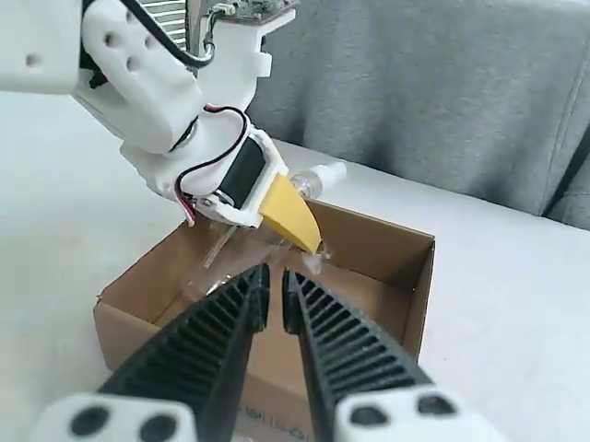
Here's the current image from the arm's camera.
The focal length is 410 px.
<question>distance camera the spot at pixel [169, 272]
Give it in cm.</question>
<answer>27.4 cm</answer>
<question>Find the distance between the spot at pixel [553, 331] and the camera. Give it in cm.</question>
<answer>30.9 cm</answer>
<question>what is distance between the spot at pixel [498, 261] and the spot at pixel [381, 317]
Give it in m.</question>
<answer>0.147 m</answer>
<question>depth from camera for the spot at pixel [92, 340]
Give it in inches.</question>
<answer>10.2 in</answer>
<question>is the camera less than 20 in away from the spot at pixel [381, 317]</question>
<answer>yes</answer>
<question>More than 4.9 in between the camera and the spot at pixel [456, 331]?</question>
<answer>yes</answer>
